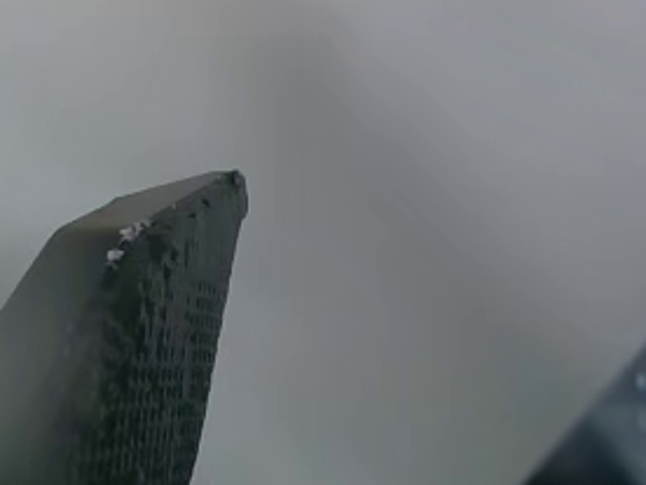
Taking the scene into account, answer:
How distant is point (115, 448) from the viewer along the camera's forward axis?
0.232ft

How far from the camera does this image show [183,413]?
85mm

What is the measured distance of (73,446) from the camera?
0.211 feet

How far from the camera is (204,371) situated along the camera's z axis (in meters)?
0.092

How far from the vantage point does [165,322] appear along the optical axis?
0.261ft

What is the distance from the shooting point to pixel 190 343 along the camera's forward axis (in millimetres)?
87

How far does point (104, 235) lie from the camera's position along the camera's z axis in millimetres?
75

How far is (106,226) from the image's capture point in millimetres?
77

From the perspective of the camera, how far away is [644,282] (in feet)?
0.633
